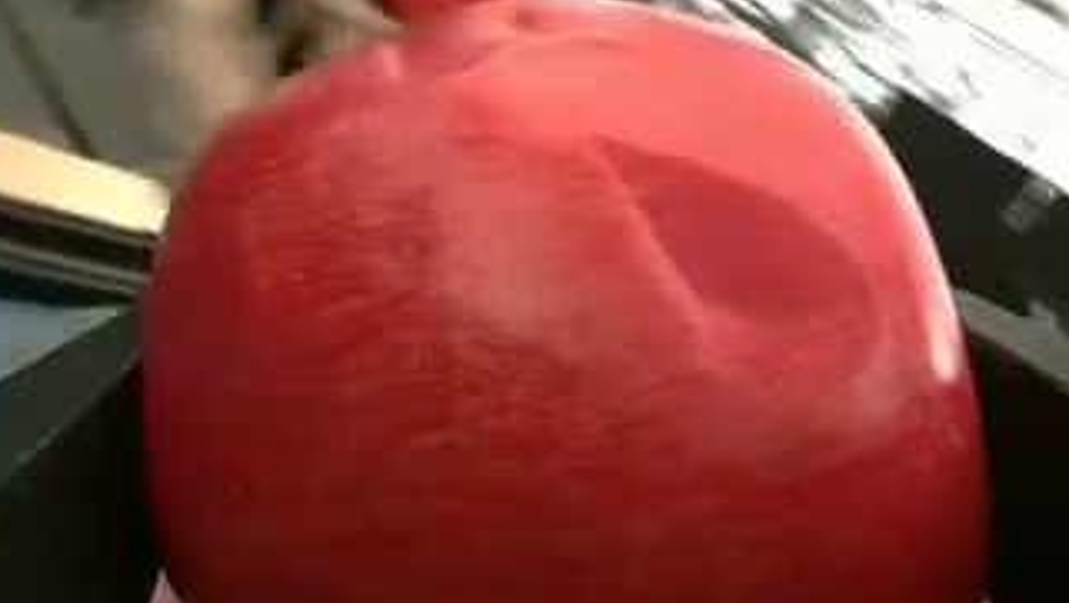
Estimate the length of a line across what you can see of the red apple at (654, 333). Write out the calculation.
Actual size ≈ 6.3 cm
Edges: (148, 333), (960, 333)
Apparent size = 960 - 148 = 812 px
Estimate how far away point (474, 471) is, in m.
0.073
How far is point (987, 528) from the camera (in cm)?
8.2
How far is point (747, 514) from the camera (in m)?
0.072
